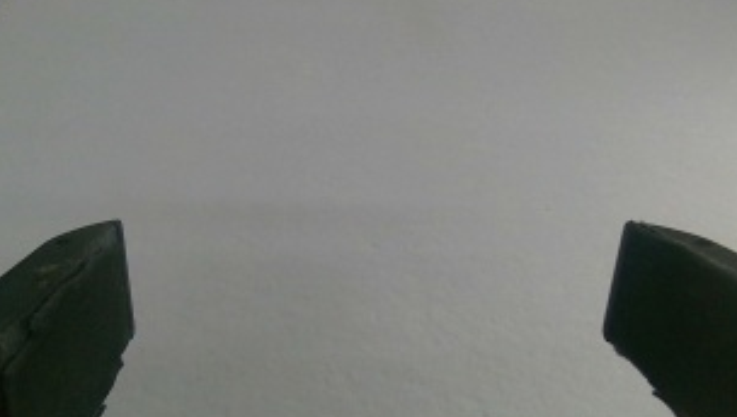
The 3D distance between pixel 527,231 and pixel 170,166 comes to 133 mm.
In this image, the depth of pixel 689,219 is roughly 222 mm.
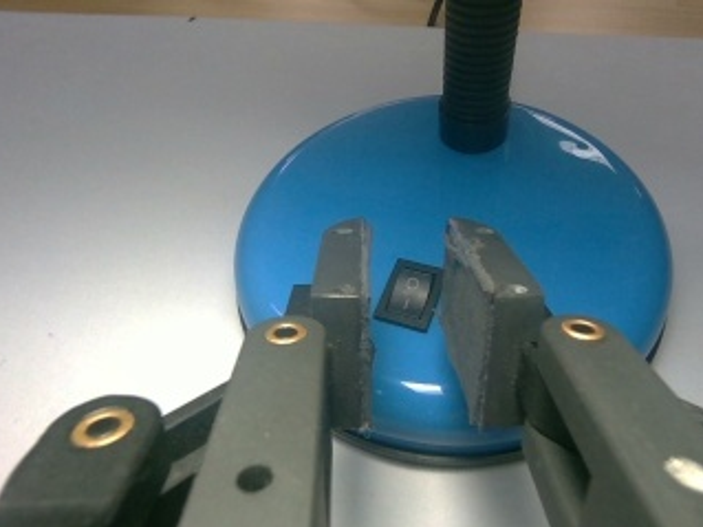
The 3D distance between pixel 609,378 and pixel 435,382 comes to 64 mm.
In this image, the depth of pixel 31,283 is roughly 189 mm.
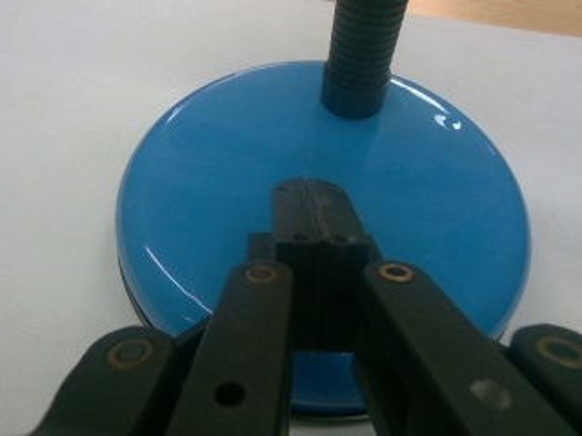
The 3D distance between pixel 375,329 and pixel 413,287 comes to 10 mm.
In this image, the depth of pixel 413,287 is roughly 69 mm.
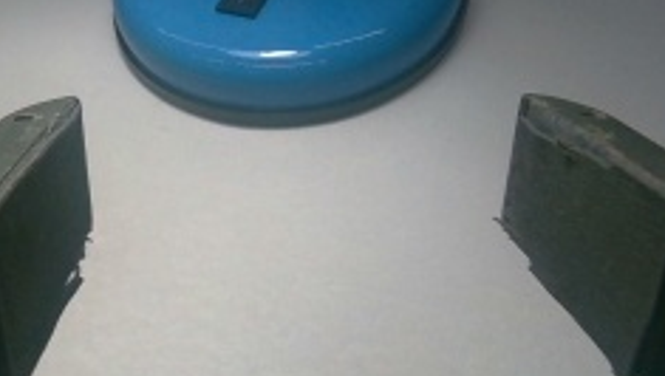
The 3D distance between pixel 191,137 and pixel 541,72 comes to 125 mm.
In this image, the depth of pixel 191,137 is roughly 212 mm.
